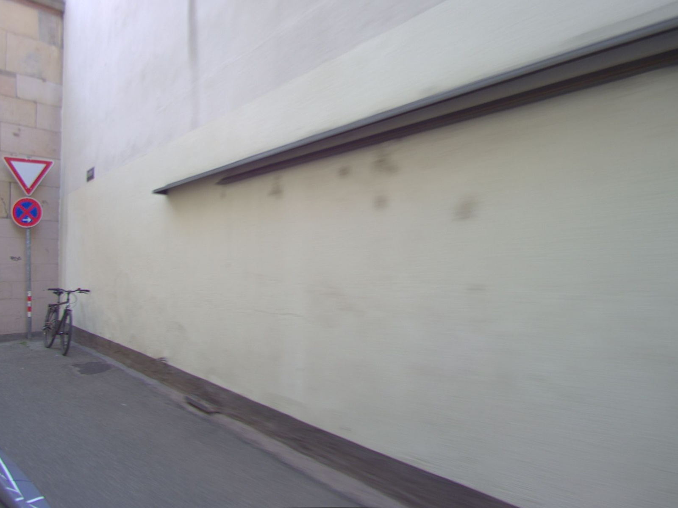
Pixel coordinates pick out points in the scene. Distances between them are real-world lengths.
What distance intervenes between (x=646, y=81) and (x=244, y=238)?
302 centimetres

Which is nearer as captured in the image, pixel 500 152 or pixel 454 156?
pixel 500 152

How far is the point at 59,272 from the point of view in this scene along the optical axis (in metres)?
8.98

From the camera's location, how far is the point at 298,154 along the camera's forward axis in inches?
127

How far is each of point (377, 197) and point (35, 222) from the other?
8.59 m

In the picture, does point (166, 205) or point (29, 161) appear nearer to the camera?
point (166, 205)

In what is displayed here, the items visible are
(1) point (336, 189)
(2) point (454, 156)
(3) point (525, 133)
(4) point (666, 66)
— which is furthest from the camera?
(1) point (336, 189)

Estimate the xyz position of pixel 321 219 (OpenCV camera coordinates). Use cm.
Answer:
(-13, -25, 310)

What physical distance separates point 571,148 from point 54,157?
10023mm

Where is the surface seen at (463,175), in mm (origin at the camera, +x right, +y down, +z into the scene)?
(673, -415, 2289)

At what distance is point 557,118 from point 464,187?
53 centimetres

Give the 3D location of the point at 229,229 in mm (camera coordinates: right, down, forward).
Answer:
(-1034, -231, 3999)

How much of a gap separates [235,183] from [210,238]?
67 centimetres

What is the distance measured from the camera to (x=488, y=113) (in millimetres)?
2183

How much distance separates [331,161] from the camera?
9.91 ft

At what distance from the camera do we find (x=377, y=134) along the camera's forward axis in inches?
103

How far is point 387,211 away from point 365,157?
0.41m

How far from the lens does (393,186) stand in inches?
102

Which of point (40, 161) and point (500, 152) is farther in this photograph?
point (40, 161)

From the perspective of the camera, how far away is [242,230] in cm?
383

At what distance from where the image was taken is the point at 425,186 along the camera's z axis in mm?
2466

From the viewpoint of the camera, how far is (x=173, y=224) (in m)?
4.86

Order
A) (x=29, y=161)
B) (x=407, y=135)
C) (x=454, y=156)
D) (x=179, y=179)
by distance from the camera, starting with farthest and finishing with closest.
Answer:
(x=29, y=161) > (x=179, y=179) > (x=407, y=135) > (x=454, y=156)
